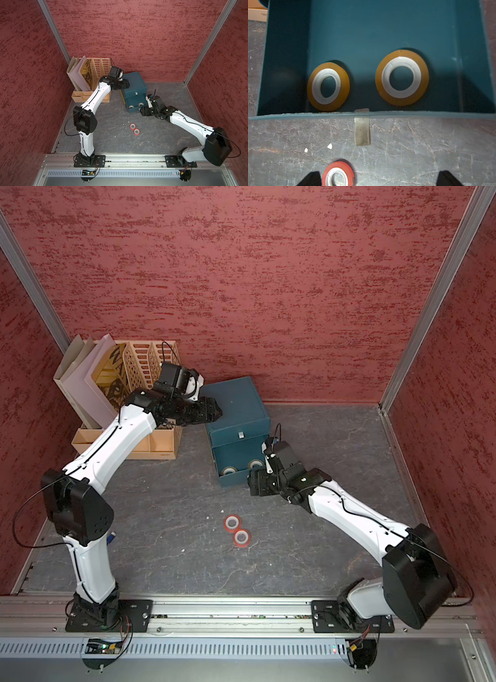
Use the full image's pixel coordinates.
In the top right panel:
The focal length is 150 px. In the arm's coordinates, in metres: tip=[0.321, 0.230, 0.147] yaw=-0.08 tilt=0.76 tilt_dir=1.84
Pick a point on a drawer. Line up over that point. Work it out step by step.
Drawer: pixel (474, 55)
Going straight down, the gripper lands at: (406, 154)
Error right in the picture ≈ 0.068 m
Error up in the picture ≈ 0.079 m
Picture right, in the arm's axes = (cos(yaw), sin(yaw)) = (cos(-0.08), sin(-0.08)) = (0.997, -0.080)
Picture up, in the arm's axes = (-sin(yaw), cos(yaw)) = (0.080, 0.997)
Move = error right * picture right + error up * picture up = 0.068 * (0.997, -0.080) + 0.079 * (0.080, 0.997) = (0.074, 0.073) m
Goal = tip + move = (0.321, 0.230) + (0.074, 0.073) = (0.395, 0.303) m
Distance to move = sqrt(0.074^2 + 0.073^2) = 0.104 m
Already lined up (within 0.02 m)? 0.104 >= 0.02, so no
